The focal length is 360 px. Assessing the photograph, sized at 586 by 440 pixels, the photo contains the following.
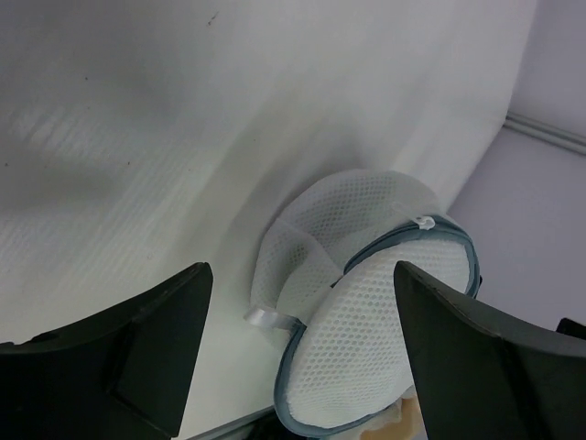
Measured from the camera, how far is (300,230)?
24.8cm

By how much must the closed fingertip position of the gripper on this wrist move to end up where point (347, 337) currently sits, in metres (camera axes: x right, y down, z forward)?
(0.026, 0.044, 0.043)

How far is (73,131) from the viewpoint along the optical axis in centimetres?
12.6

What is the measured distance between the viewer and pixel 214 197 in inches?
7.85

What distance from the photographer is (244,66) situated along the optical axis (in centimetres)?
16.8

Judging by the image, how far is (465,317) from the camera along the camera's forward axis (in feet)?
0.28

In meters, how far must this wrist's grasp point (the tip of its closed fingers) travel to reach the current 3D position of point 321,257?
0.08

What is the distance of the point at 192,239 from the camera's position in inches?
8.02

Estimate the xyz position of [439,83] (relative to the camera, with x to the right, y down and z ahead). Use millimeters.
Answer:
(151, -145, 376)

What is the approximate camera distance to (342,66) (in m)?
0.23

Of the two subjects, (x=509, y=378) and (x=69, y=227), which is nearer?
(x=509, y=378)

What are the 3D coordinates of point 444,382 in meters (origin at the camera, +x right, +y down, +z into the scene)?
(0.039, 0.043, 0.094)

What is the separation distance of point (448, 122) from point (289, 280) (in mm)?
348

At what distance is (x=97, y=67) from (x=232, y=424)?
1.392 feet

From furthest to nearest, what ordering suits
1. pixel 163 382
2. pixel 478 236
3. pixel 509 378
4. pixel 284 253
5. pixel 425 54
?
pixel 478 236, pixel 425 54, pixel 284 253, pixel 163 382, pixel 509 378

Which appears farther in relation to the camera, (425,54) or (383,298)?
(425,54)

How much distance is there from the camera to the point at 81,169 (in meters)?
0.13

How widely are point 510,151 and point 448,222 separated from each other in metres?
0.75

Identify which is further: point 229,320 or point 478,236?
point 478,236

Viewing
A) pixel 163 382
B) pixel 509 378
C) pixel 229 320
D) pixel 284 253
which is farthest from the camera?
pixel 229 320

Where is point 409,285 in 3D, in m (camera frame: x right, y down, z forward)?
(0.039, 0.022, 0.123)

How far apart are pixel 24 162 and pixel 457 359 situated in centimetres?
14.5

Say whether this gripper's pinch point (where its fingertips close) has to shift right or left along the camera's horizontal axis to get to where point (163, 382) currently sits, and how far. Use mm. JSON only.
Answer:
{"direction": "left", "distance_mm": 38}

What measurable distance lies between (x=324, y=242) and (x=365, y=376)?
88 millimetres

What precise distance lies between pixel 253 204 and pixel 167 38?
11.5 cm

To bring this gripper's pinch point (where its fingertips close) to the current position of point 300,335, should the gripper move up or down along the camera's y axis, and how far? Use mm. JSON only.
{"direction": "down", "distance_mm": 39}

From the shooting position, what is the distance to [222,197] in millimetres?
205
